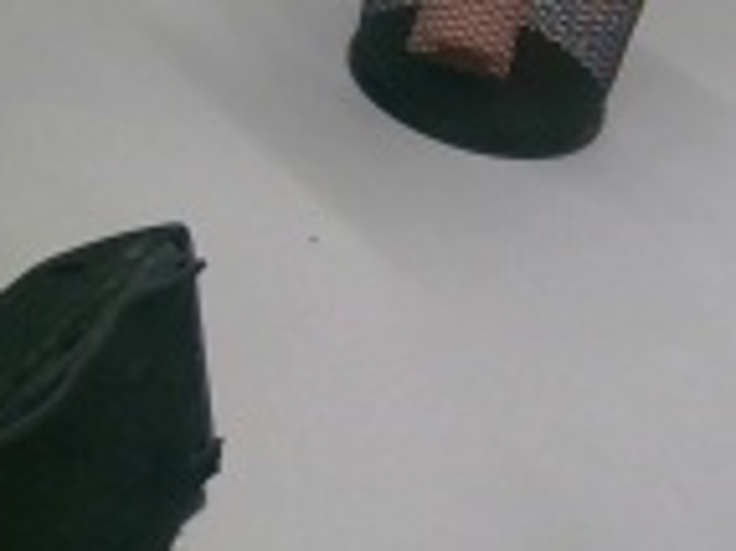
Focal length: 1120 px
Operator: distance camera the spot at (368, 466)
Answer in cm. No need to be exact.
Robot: I'd estimate 23 centimeters.
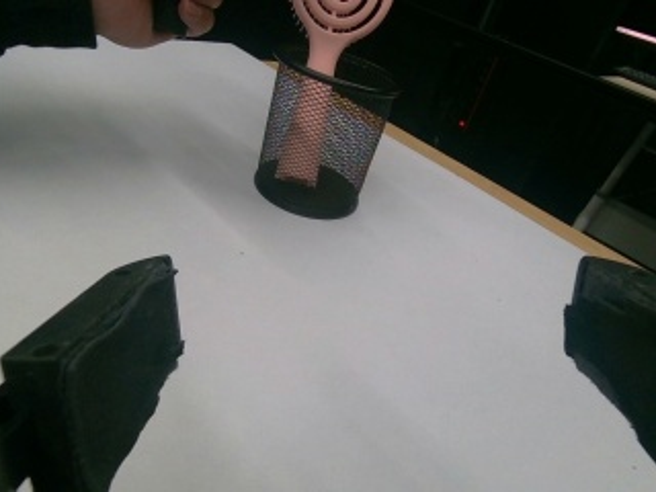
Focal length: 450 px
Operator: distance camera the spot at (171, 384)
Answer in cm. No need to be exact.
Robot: I'd estimate 18 centimeters.
